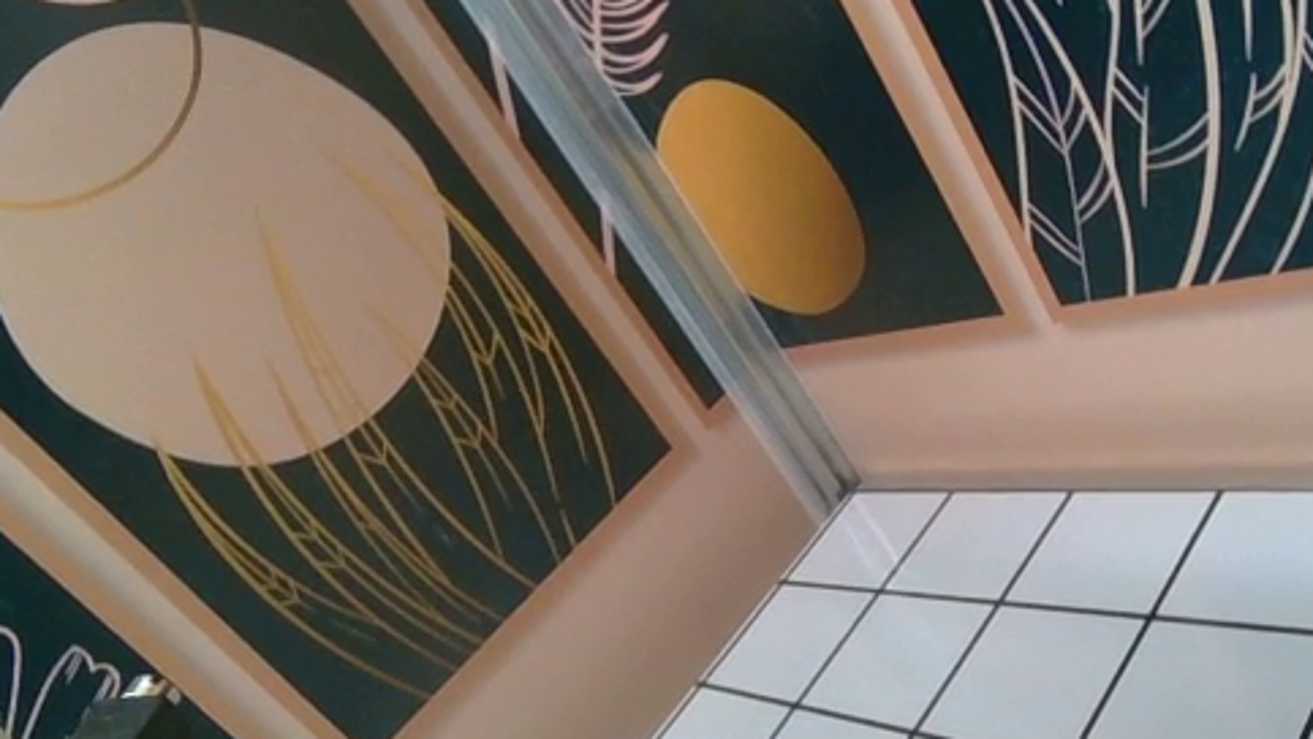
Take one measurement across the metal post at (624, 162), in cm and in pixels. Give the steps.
Actual size ≈ 5.4 cm
Edges: (587, 188), (650, 146)
Apparent size = √((650 − 587)² + (188 − 146)²) = 76 px
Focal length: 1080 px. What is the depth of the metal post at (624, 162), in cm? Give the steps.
Distance = focal length × actual size / apparent size = 1080 × 5.4 / 76 = 76.7 cm
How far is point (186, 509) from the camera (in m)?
0.61
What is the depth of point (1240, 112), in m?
0.49
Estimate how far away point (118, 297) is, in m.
0.59
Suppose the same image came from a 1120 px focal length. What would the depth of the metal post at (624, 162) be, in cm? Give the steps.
Distance = focal length × actual size / apparent size = 1120 × 5.4 / 76 = 79.6 cm
